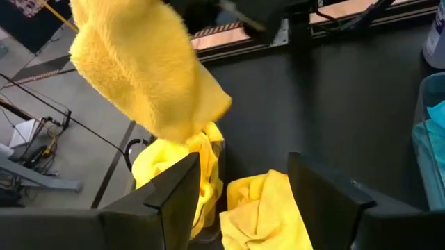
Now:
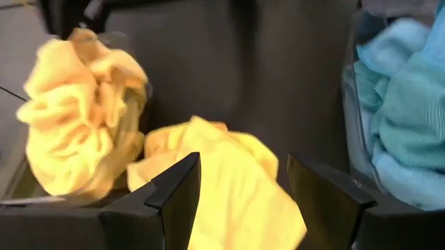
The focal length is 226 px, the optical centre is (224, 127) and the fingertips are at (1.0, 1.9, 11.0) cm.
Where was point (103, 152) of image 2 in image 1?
[205, 197]
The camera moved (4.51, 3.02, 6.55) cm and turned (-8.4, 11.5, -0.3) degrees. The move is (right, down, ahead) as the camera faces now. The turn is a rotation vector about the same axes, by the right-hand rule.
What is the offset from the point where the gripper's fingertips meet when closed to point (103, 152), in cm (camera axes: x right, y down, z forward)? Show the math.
Match in image 1: (205, 197)
Lens distortion: small
With the camera's turn undone = (205, 197) rotated by (8.4, -11.5, 0.3) degrees = (159, 164)
Disparity in x = 159 - 103 = 56 px
Pixels from centre = 159 - 224 = -65 px
Depth = (focal length * move right - pixels from centre * move ahead) / disparity = (226 * 4.51 - (-65) * 6.55) / 56 = (1019.26 - (-425.75)) / 56 = 1445.01 / 56 = 25.8 cm
Right of the camera = (x - centre x) * depth / focal length = (103 - 224) * 25.8 / 226 = -13.8 cm
Down from the camera = (y - centre y) * depth / focal length = (152 - 127) * 25.8 / 226 = 2.9 cm
From the fingertips = (right, down, depth) - fingertips = (-13.8, 2.9, 25.8) - (1.0, 1.9, 11.0) = (-14.8, 1.0, 14.8) cm
Would closing now pinch that exact spot? no
